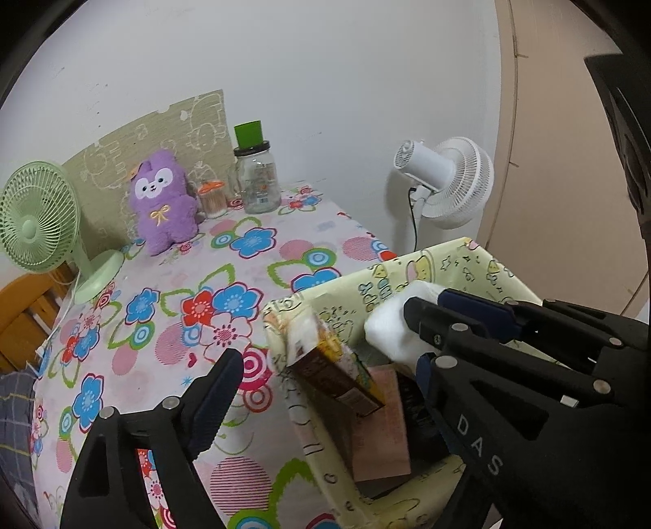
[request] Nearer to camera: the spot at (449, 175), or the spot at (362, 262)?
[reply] The spot at (362, 262), by the look of it.
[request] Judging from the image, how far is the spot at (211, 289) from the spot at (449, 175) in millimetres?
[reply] Around 633 mm, point to point.
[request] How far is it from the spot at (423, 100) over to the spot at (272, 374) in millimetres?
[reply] Approximately 855 mm.
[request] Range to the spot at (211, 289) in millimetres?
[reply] 329 mm or so.
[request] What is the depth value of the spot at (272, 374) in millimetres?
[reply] About 232 mm from the camera.
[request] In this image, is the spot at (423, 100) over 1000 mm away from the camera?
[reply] No
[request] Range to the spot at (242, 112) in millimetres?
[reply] Looks like 452 mm.
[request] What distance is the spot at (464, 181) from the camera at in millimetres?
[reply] Depth: 541 mm.
